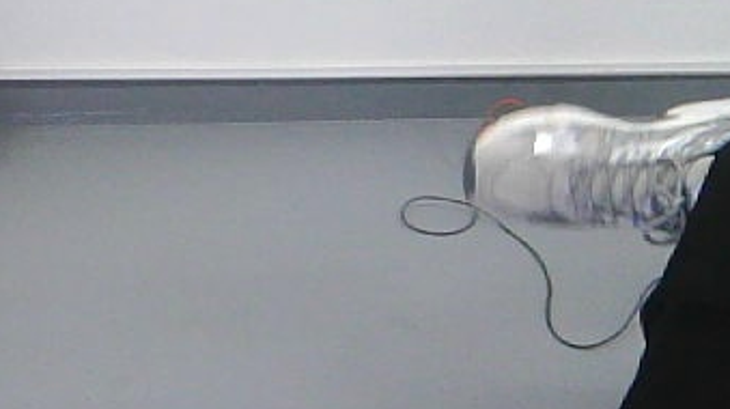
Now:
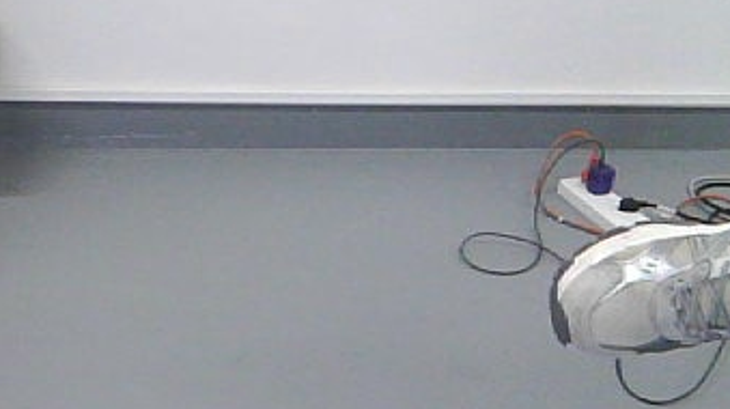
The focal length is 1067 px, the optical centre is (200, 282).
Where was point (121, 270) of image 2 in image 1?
[78, 239]
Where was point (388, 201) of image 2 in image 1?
[334, 169]
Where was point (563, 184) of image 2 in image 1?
hidden
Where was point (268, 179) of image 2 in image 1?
[218, 152]
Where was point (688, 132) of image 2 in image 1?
[617, 99]
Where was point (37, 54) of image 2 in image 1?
out of view
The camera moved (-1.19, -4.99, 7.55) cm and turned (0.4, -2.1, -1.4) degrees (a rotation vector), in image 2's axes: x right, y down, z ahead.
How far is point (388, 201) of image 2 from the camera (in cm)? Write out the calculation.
In image 1: (334, 169)
Lens distortion: small
Corrected for the turn = (334, 169) rotated by (-0.4, 2.1, 1.4) degrees = (376, 180)
Disparity in y = 180 − 201 = -21 px
Pixels from centre = 180 − 282 = -102 px
Depth = (focal length × move down − pixels from centre × move ahead) ÷ disparity = (1067 × (-4.99) − (-102) × 7.55) ÷ (-21) = (-5324.33 − (-770.1)) ÷ (-21) = -4554.23 ÷ (-21) = 216.9 cm
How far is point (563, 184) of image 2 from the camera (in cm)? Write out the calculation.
In image 1: hidden, so can't triangulate
Depth ≈ 215.8 cm
